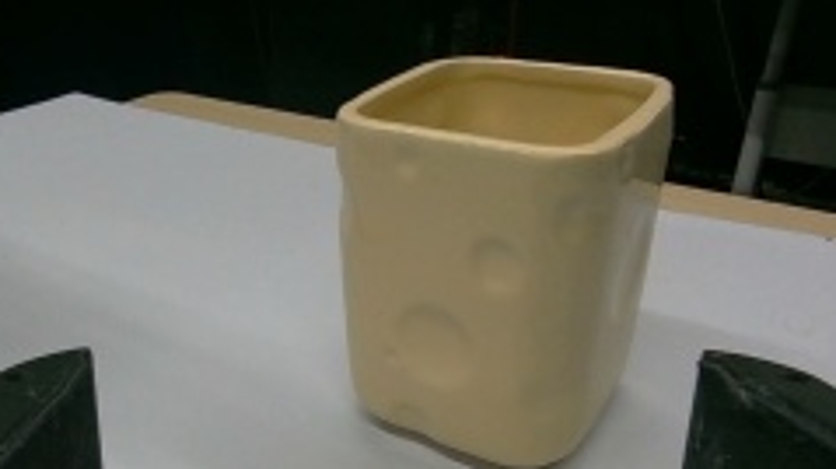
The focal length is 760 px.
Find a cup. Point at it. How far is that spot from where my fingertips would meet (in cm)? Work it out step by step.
Where the fingertips would meet: at (383, 399), depth ≈ 11.2 cm
Cup: at (501, 152), depth ≈ 18.8 cm
Ahead = object depth - fingertip depth = 18.8 - 11.2 = 7.6 cm
Right of the fingertips ≈ 3.6 cm
Down from the fingertips ≈ -5.6 cm
Total distance = √(ahead² + right² + down²) = √(7.6² + 3.6² + (-5.6)²) = 10.1 cm
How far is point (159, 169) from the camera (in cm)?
50.5
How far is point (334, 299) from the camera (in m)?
0.352
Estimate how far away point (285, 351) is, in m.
0.317
